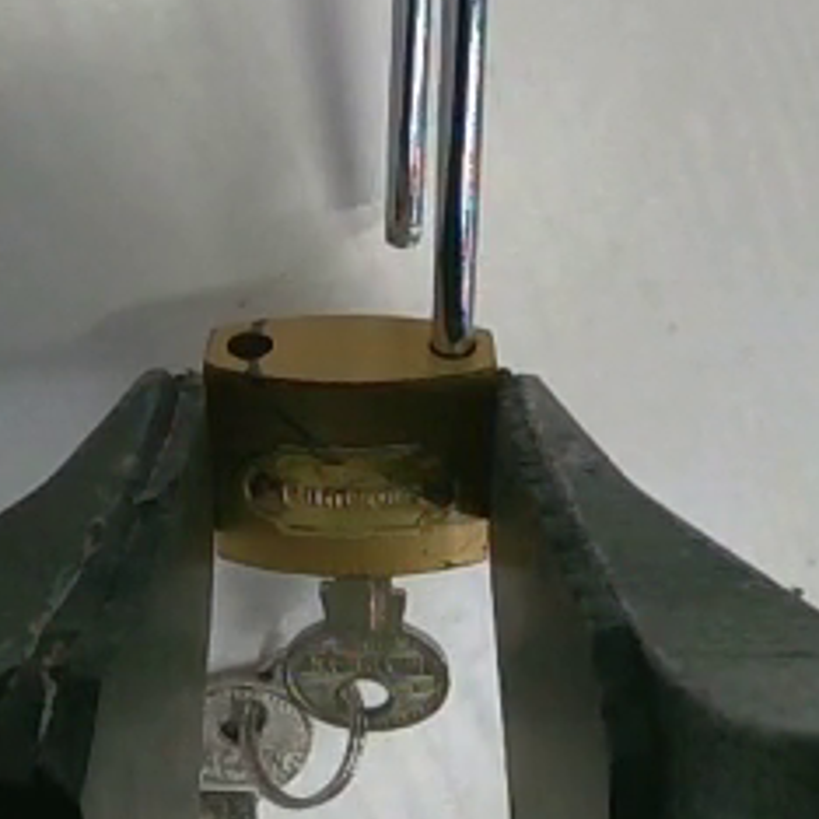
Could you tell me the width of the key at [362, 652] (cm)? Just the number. 1.4
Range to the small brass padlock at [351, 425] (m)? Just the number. 0.134
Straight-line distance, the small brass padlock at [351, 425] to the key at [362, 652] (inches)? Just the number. 1.1
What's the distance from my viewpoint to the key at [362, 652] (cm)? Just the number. 14.4
